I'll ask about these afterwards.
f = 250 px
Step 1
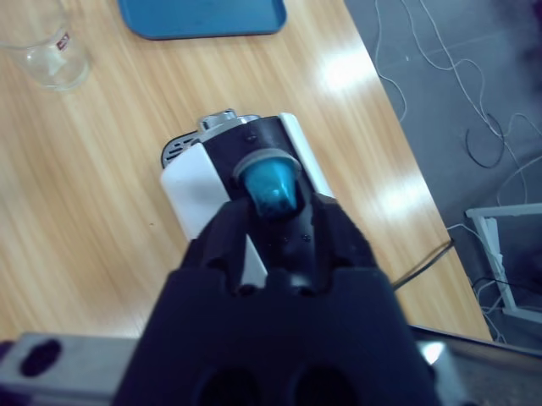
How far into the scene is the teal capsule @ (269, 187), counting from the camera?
128 mm.
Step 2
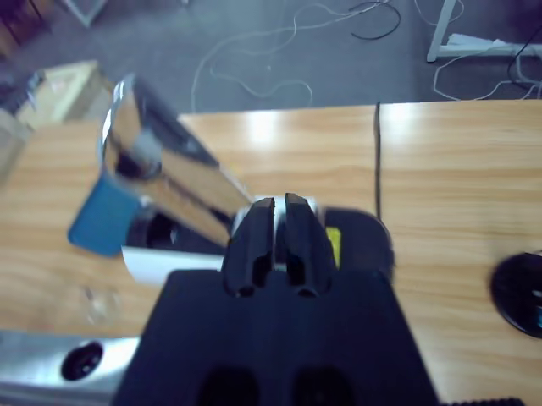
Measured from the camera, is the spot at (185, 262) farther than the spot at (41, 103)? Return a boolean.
False
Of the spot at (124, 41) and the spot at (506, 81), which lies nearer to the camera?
The spot at (506, 81).
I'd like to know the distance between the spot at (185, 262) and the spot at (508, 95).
1811 mm.
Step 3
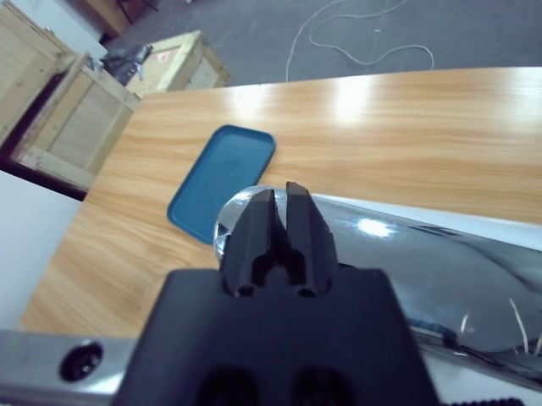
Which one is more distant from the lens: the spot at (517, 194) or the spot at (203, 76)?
The spot at (203, 76).
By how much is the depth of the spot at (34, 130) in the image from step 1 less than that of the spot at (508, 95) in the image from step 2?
1009 mm.
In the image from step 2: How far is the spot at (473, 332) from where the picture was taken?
330 mm.
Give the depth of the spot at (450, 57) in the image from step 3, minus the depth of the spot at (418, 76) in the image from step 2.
-237 mm.
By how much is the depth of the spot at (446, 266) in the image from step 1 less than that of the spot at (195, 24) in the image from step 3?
2136 mm.
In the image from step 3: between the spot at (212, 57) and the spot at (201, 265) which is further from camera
The spot at (212, 57).
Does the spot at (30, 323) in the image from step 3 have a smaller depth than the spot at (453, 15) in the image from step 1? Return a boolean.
True
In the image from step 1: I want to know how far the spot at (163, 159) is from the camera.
302 mm.
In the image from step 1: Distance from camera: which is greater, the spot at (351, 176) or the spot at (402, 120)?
The spot at (402, 120).
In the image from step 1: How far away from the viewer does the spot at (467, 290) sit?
478 mm.
